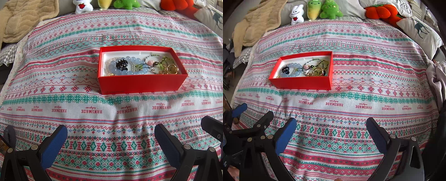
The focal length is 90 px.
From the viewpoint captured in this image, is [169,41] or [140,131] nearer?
[140,131]

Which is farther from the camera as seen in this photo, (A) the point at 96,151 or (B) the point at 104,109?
(B) the point at 104,109

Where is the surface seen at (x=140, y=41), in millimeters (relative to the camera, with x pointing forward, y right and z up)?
(282, 90, 164)

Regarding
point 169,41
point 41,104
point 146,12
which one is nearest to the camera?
point 41,104

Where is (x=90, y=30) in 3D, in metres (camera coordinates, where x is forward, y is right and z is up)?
(0.352, -0.086, 0.254)

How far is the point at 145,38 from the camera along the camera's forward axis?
0.297m

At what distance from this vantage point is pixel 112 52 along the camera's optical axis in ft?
0.745

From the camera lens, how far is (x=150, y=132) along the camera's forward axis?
6.72 inches

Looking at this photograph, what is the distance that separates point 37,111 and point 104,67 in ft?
0.625

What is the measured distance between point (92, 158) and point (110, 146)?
0.130 ft

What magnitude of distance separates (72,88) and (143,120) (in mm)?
159

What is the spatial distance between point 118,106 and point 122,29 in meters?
0.300

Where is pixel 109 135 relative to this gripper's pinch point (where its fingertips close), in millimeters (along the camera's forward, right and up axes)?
(43, -3, -41)

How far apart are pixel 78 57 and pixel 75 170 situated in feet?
0.900

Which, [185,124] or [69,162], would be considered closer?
[69,162]

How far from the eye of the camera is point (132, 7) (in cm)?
50.0

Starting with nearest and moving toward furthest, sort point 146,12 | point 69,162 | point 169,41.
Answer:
point 69,162
point 169,41
point 146,12

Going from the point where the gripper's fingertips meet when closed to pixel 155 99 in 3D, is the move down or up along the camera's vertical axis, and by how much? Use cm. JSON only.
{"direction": "up", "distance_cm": 2.3}

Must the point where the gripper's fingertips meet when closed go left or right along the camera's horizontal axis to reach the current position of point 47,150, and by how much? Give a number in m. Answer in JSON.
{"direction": "left", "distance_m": 0.053}

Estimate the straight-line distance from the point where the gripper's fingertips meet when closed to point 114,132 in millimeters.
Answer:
60

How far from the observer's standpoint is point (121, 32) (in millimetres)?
326

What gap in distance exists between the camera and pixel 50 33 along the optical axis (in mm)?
372

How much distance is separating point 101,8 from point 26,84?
58.8cm

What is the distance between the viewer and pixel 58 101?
197 millimetres

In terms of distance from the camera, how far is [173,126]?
0.564 feet

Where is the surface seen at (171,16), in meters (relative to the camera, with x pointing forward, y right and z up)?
(0.355, 0.317, 0.411)

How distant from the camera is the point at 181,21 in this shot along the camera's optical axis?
33.1cm
